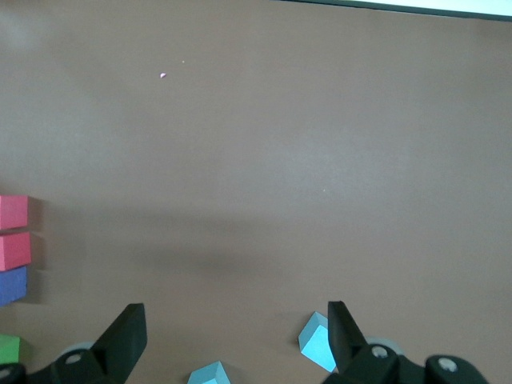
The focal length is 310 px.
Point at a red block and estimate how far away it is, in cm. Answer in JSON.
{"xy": [14, 246], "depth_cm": 56.1}
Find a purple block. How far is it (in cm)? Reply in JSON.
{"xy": [13, 280], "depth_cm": 56.8}
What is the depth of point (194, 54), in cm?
57.4
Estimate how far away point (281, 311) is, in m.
0.573
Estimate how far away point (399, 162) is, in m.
0.558
